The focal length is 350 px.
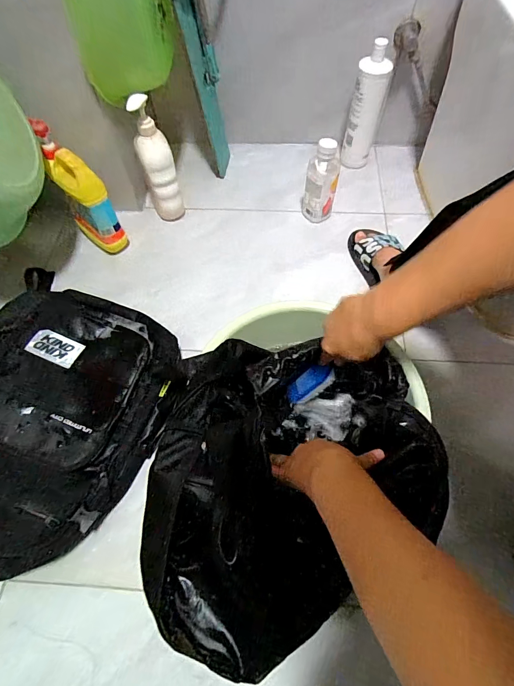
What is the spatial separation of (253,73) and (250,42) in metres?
0.08

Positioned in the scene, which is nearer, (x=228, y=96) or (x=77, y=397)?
(x=77, y=397)

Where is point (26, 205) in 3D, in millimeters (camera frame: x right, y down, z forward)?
(-403, -241, 615)

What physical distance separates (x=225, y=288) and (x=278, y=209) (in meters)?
0.28

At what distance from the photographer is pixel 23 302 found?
71.0cm

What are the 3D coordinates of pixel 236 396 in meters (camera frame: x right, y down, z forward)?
(-0.029, 0.076, 0.496)

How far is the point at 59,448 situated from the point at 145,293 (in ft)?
1.24

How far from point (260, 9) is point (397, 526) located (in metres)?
1.04

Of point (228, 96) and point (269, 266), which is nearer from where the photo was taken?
point (269, 266)

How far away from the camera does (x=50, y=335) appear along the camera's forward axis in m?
0.67

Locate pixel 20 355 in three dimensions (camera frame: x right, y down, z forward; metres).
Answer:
(-0.434, 0.024, 0.643)

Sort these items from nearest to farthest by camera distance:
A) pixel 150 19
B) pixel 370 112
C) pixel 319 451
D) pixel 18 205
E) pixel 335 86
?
pixel 319 451, pixel 18 205, pixel 150 19, pixel 370 112, pixel 335 86

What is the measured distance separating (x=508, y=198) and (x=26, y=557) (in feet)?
2.37

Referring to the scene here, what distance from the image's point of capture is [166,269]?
2.775 feet

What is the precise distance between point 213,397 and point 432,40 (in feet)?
3.40

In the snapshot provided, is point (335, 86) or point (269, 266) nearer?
point (269, 266)

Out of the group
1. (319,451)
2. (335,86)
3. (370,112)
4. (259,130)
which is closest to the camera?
(319,451)

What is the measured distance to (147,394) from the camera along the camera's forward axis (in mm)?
630

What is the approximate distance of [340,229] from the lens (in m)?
0.90

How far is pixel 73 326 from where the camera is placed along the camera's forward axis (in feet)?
2.25

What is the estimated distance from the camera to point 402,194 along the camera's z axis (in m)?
0.96

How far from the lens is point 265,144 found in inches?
41.46

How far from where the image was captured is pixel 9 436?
0.57m
